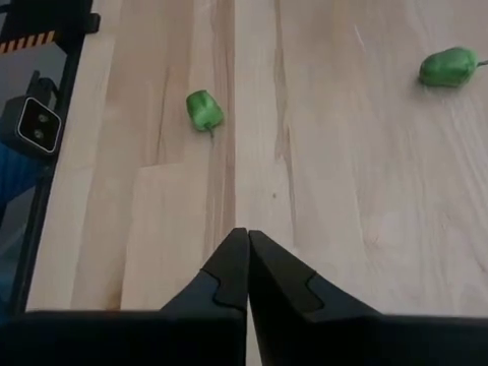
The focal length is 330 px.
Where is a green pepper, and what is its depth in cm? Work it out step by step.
Position in the image: (448, 66)
Edge pixels: (456, 47), (456, 86)
Apparent size = 86 - 47 = 39 px
Actual size ≈ 2.9 cm
Distance = focal length · actual size / apparent size = 330 · 2.9 / 39 = 24.5 cm
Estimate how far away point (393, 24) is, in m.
0.296
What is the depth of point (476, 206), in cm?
22.8
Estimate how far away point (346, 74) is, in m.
0.289
